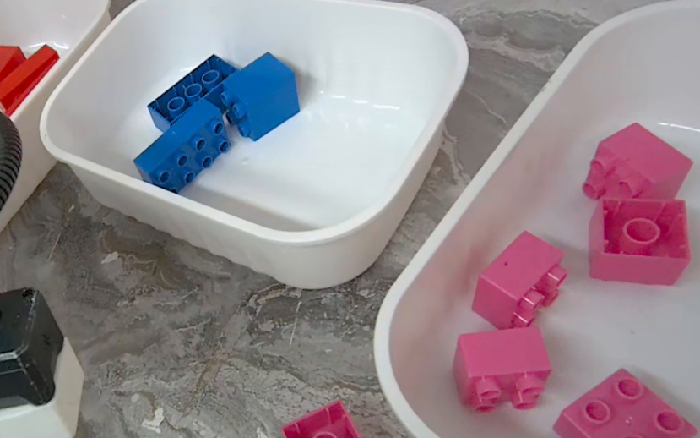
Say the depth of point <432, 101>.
0.373m.
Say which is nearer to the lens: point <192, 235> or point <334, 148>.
Point <192, 235>.
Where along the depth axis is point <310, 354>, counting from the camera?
0.313m.
